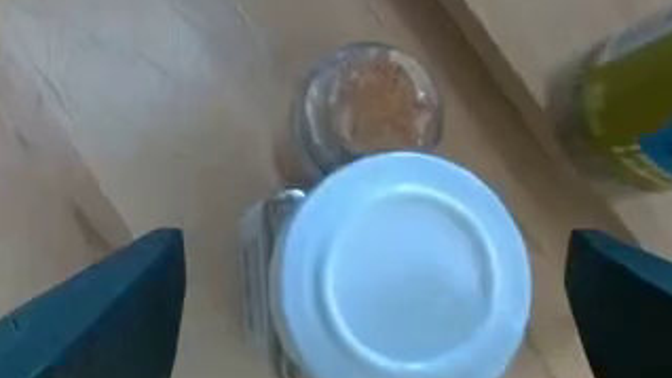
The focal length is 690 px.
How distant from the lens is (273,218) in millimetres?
139

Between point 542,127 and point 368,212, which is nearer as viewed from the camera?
point 368,212

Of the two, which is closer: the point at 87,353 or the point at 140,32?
the point at 87,353

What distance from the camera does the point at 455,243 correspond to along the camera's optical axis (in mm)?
119

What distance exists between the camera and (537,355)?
23.5 centimetres

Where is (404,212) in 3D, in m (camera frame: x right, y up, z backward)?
(0.012, -0.004, -0.118)

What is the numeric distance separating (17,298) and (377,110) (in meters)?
0.121

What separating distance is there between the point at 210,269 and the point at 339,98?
0.077m

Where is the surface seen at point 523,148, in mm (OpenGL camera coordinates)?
(66, 14, -243)

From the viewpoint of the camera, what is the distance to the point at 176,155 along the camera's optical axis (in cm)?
21.6

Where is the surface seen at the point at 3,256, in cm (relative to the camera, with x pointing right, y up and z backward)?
(-9.9, -2.0, -20.2)

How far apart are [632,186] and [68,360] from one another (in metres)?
0.156

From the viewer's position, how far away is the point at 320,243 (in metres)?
0.114

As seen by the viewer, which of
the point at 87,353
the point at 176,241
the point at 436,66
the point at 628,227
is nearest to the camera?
the point at 87,353

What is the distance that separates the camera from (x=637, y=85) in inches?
6.25

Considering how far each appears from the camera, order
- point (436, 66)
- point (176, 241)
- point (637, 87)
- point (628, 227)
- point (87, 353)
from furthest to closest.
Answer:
point (436, 66)
point (628, 227)
point (637, 87)
point (176, 241)
point (87, 353)

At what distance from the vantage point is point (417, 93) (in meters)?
0.171

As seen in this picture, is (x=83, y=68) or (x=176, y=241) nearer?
(x=176, y=241)

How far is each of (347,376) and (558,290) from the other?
0.147m

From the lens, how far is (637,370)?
89mm

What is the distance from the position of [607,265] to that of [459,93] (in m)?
0.152

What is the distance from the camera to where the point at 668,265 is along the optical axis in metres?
0.092

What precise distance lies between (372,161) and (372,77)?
2.21 inches
